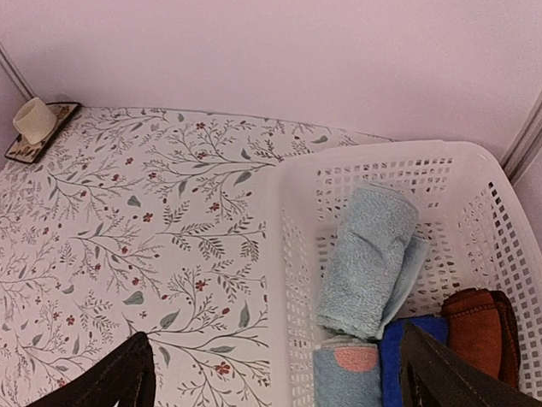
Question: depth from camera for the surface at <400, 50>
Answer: about 30.2 cm

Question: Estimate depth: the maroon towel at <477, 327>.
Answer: about 20.6 cm

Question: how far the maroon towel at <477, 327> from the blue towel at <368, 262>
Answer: about 12.8 cm

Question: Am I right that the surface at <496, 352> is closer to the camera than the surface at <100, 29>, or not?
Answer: yes

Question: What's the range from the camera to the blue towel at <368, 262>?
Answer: about 26.6 cm

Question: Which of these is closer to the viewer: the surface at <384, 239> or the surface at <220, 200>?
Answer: the surface at <384, 239>

